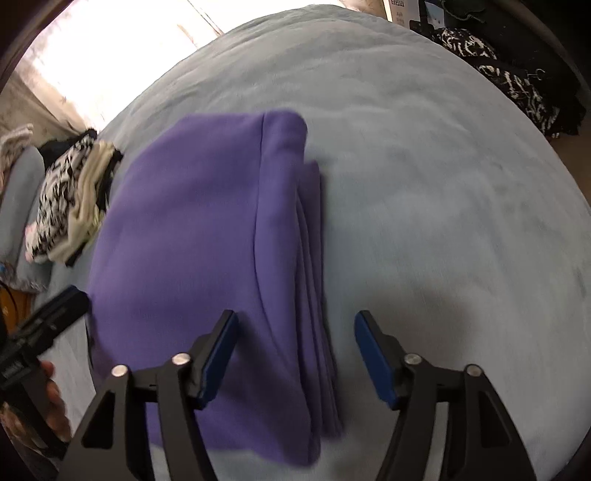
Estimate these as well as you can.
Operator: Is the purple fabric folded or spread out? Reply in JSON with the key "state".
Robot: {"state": "folded"}
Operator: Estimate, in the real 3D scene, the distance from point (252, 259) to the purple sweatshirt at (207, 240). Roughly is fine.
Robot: 34mm
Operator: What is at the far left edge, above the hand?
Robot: It is a stack of folded fabric items, including a black-and-white patterned one.
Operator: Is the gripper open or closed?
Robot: The gripper is open.
